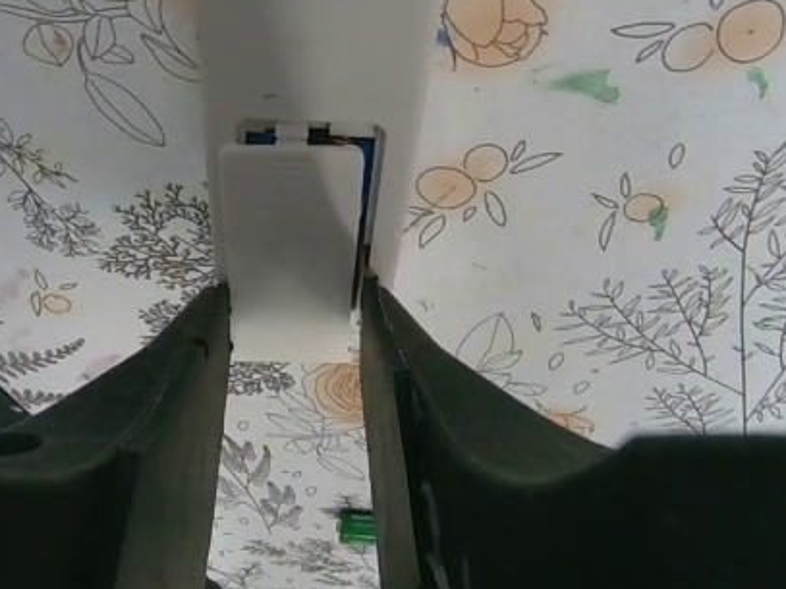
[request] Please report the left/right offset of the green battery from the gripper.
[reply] 2.0 cm right.
